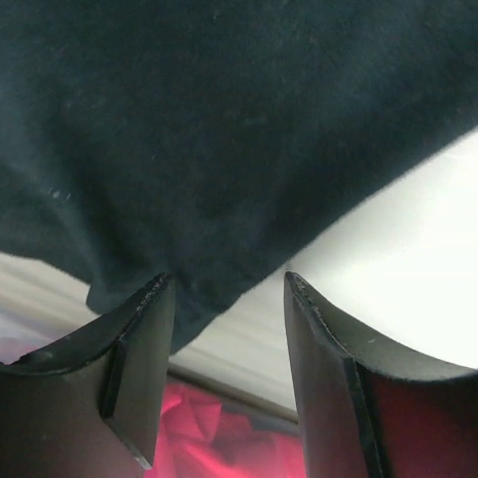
Operator: Is the black cloth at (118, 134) positioned less than 9 cm from the arm's fingertips?
Robot: yep
